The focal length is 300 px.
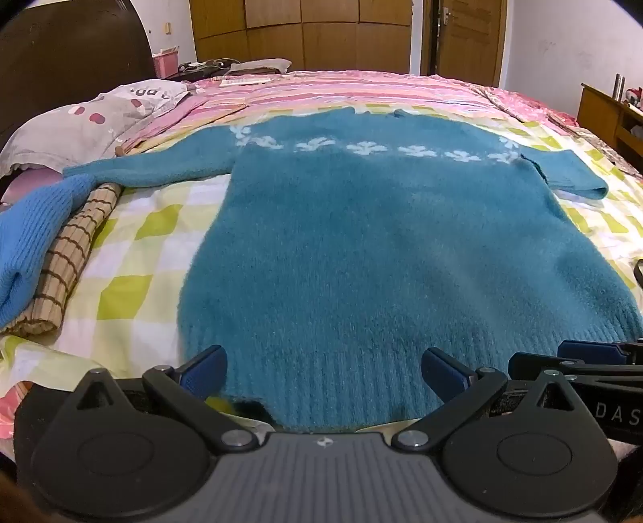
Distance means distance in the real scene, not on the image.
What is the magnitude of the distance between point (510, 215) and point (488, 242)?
73 mm

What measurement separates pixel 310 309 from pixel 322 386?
0.06 metres

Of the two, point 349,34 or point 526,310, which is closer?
point 526,310

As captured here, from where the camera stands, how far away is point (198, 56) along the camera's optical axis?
1.71m

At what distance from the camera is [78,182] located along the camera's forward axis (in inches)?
11.16

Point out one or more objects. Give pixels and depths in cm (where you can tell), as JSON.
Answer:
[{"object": "fuzzy teal sweater", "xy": [362, 250], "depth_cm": 24.7}, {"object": "tan checked cloth", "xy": [68, 258], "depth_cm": 23.3}, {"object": "pillow", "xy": [89, 121], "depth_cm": 39.3}, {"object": "bright blue knit", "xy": [28, 241]}]

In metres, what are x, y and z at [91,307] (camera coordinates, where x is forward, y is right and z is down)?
(0.225, -0.225, 0.028)

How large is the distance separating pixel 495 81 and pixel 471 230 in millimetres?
3259

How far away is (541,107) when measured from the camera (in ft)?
2.81

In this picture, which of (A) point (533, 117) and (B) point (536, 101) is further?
(B) point (536, 101)

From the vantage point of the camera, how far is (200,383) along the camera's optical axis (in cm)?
10.9

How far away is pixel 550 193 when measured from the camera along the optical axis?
11.84 inches

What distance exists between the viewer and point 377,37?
1683 mm

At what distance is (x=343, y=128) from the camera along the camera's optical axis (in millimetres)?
430

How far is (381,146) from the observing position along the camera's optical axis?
385mm

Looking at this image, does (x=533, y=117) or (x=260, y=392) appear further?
(x=533, y=117)

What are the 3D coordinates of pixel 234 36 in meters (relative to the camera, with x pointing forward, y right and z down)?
(1.622, -0.673, -1.807)

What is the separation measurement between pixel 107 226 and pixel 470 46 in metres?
3.14
